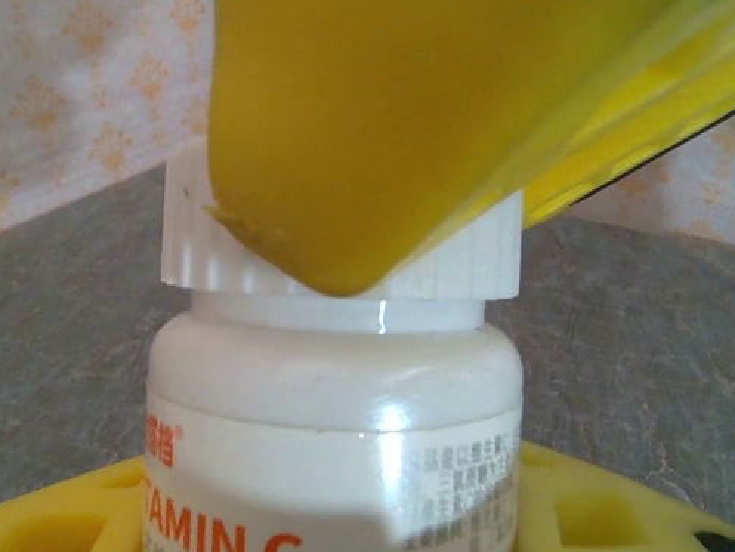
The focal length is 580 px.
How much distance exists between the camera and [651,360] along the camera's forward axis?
39.6 centimetres

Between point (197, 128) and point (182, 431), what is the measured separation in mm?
717

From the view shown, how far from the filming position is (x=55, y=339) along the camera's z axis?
0.375m

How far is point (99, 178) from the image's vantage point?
59.6cm

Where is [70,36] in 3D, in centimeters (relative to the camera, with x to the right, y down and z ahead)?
(-28.4, -22.9, 52.4)

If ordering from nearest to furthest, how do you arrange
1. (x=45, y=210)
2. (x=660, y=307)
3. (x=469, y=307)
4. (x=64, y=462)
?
(x=469, y=307)
(x=64, y=462)
(x=660, y=307)
(x=45, y=210)

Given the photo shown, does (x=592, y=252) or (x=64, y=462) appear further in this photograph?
(x=592, y=252)

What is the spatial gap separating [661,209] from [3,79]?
0.639 meters

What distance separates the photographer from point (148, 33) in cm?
60.9

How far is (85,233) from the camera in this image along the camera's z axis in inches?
20.00

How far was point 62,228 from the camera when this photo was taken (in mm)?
515

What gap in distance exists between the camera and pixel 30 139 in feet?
1.687

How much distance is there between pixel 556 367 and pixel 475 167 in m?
0.364

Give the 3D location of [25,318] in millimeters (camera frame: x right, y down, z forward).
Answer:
(-241, 31, 392)

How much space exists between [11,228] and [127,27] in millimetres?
242

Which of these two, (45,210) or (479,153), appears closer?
(479,153)

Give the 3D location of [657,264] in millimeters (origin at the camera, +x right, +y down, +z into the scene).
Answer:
(246, -11, 514)

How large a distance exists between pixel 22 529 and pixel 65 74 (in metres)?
0.573

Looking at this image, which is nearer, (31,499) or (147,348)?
(31,499)

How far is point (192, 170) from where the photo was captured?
6.1 centimetres

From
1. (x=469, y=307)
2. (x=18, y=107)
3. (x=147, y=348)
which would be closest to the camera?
(x=469, y=307)

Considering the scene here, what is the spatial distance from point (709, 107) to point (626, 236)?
0.522 metres

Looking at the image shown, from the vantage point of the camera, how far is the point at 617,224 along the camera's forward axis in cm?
63.5
